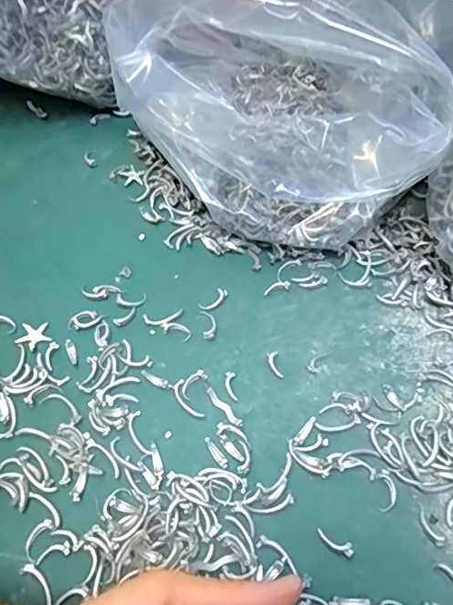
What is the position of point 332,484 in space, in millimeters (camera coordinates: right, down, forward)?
(63, 110, 319)

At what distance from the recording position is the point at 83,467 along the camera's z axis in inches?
12.54

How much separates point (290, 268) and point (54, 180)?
22.5 centimetres

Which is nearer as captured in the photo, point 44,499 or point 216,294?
point 44,499

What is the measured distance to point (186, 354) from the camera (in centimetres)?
36.7

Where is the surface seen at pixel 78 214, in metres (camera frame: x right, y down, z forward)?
(-0.126, -0.075, 0.441)

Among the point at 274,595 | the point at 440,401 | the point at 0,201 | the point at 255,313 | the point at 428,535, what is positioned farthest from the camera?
the point at 0,201

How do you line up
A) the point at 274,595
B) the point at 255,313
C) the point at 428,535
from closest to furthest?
1. the point at 274,595
2. the point at 428,535
3. the point at 255,313

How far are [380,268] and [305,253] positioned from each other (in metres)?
0.058

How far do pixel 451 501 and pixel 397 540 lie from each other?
42mm

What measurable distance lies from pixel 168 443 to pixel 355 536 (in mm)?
122

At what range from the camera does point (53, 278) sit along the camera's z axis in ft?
1.321

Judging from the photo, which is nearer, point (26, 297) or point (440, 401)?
point (440, 401)

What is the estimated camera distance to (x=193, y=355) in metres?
0.367

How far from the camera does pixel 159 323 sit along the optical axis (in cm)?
37.9

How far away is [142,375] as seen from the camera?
0.356 metres

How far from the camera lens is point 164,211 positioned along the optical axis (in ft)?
1.443

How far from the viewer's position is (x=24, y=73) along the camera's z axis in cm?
46.7

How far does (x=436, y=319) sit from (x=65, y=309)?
0.888 feet

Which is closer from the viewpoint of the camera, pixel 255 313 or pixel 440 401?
pixel 440 401

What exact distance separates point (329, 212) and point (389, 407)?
0.145m

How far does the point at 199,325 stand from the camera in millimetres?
380

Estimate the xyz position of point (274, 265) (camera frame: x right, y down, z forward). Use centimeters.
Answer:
(3.7, -2.9, 41.0)
